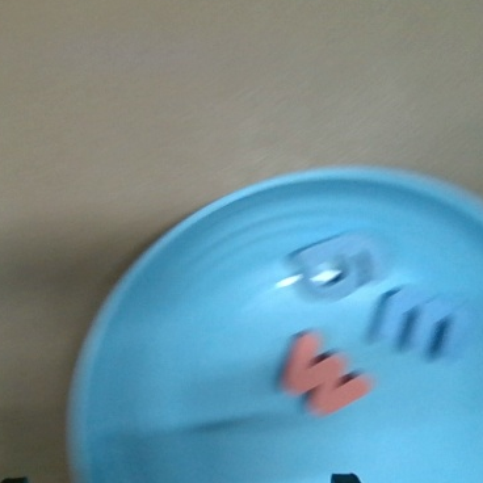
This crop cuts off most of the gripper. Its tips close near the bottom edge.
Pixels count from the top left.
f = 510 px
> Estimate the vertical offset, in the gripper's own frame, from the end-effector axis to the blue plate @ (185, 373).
up 0.024 m
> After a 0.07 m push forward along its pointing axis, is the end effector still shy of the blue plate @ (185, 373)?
no
